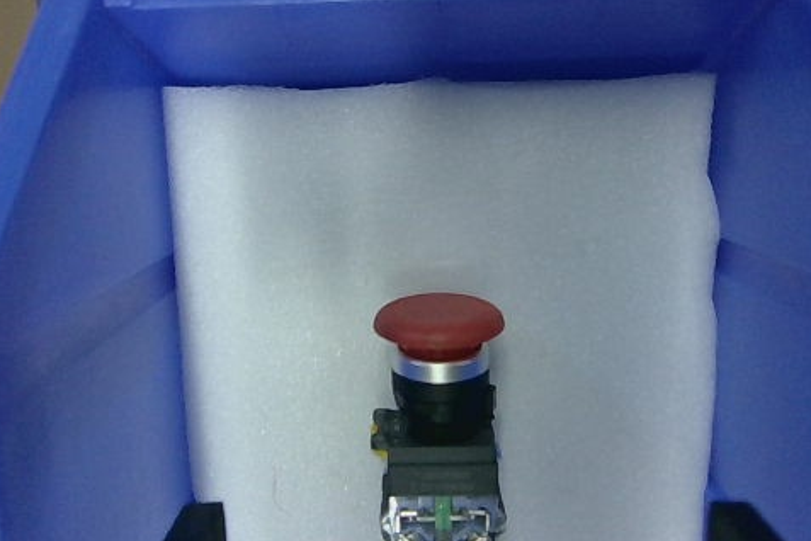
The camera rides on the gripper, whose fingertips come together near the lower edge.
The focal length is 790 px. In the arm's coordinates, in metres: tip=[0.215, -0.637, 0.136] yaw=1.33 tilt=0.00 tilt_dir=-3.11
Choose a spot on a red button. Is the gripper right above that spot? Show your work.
Red button: pixel (432, 325)
Where the gripper would land: (457, 409)
Error right in the picture ≈ -0.007 m
Error up in the picture ≈ 0.025 m
Picture right, in the arm's axes = (cos(yaw), sin(yaw)) = (cos(1.33), sin(1.33)) = (0.238, 0.971)
Picture up, in the arm's axes = (-sin(yaw), cos(yaw)) = (-0.971, 0.238)
Move = error right × picture right + error up × picture up = -0.007 × (0.238, 0.971) + 0.025 × (-0.971, 0.238) = (-0.026, -0.001) m
Goal = tip + move = (0.215, -0.637) + (-0.026, -0.001) = (0.189, -0.638) m
Length of the move = √((-0.026)² + (-0.001)²) = 0.026 m
Lined up (within 0.02 m)? 0.026 ≥ 0.02, so no
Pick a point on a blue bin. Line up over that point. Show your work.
Blue bin: pixel (46, 317)
Where the gripper would land: (457, 409)
Error right in the picture ≈ -0.093 m
Error up in the picture ≈ 0.039 m
Picture right, in the arm's axes = (cos(yaw), sin(yaw)) = (cos(1.33), sin(1.33)) = (0.238, 0.971)
Picture up, in the arm's axes = (-sin(yaw), cos(yaw)) = (-0.971, 0.238)
Move = error right × picture right + error up × picture up = -0.093 × (0.238, 0.971) + 0.039 × (-0.971, 0.238) = (-0.060, -0.081) m
Goal = tip + move = (0.215, -0.637) + (-0.060, -0.081) = (0.155, -0.718) m
Length of the move = √((-0.060)² + (-0.081)²) = 0.101 m
Already lined up (within 0.02 m)? 0.101 ≥ 0.02, so no
